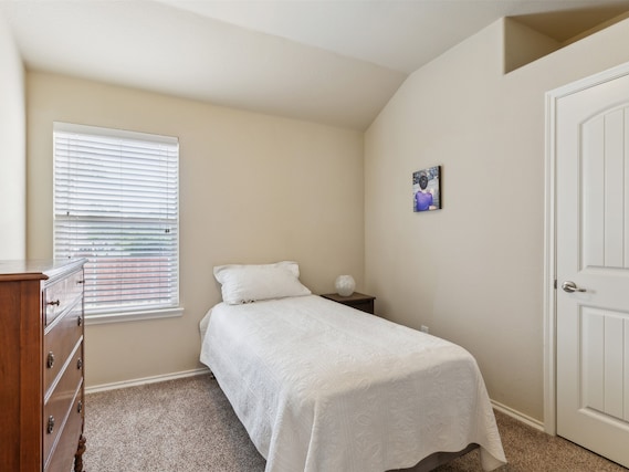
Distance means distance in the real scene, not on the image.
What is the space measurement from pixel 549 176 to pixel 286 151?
2216mm

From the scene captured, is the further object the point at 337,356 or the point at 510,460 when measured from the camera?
the point at 510,460

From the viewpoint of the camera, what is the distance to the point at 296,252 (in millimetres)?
3407

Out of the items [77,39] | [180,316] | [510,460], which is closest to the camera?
[510,460]

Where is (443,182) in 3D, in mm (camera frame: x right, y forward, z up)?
(1086, 2805, 449)

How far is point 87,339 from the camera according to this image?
2.50 meters

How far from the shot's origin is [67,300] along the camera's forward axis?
3.83 feet

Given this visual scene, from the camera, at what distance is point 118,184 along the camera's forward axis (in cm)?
265

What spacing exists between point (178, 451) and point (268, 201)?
2.14m

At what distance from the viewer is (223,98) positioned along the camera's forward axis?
2.96 m

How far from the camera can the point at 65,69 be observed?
7.84 ft

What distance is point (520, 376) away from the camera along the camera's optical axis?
7.49ft

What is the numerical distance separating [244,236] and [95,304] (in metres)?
1.35

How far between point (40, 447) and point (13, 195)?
76.1 inches

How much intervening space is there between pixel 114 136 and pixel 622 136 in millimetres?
3409

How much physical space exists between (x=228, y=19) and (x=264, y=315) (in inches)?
84.7

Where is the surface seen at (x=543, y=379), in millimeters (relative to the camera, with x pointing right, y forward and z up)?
(1455, 2147, -918)

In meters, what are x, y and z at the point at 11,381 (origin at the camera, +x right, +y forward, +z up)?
(-0.76, 0.79, -0.37)

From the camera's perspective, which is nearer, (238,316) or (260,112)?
(238,316)

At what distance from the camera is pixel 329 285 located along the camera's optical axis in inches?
142

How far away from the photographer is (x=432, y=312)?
292 cm

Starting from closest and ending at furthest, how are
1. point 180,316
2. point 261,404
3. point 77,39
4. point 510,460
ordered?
point 261,404
point 510,460
point 77,39
point 180,316
